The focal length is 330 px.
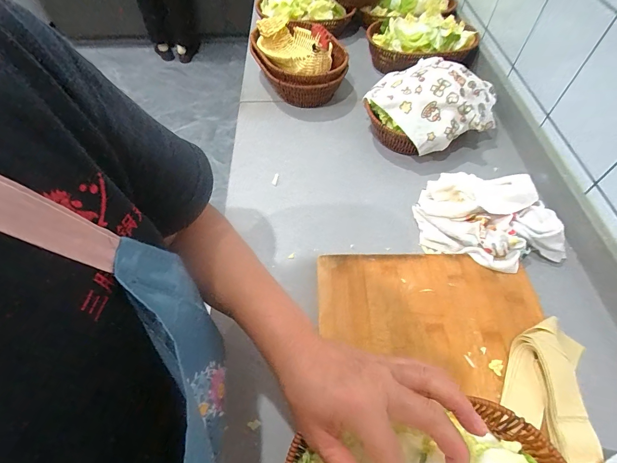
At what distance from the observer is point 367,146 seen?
60.7cm

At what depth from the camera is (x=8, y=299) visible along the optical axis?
0.468 ft

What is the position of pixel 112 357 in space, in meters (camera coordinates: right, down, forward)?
(-0.111, 0.071, 0.185)

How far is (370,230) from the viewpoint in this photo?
0.495m

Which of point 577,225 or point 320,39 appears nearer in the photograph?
point 577,225

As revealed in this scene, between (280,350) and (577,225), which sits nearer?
(280,350)

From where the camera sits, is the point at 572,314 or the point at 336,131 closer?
the point at 572,314

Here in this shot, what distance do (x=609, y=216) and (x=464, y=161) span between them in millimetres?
213

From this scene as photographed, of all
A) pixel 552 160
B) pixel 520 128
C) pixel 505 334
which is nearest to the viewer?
pixel 505 334

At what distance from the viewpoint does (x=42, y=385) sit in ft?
0.513

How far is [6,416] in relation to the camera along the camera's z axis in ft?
0.474

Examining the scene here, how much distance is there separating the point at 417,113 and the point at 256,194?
0.962 feet

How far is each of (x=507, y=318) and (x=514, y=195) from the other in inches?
7.09

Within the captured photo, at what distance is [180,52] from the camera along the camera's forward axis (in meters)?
2.218

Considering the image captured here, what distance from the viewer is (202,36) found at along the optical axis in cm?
223.4

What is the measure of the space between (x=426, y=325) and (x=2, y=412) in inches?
14.84

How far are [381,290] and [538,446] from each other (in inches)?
8.10

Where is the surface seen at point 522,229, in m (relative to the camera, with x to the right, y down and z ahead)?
(0.297, -0.002, 0.453)

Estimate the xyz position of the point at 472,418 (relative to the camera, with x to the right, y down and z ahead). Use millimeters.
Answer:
(110, 126, 219)

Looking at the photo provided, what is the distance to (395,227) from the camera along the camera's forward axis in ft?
1.625

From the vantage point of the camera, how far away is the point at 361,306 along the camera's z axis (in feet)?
1.337

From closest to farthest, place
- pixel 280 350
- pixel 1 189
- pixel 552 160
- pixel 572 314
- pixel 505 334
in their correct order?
pixel 1 189, pixel 280 350, pixel 505 334, pixel 572 314, pixel 552 160

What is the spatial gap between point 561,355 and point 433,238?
19.7 cm
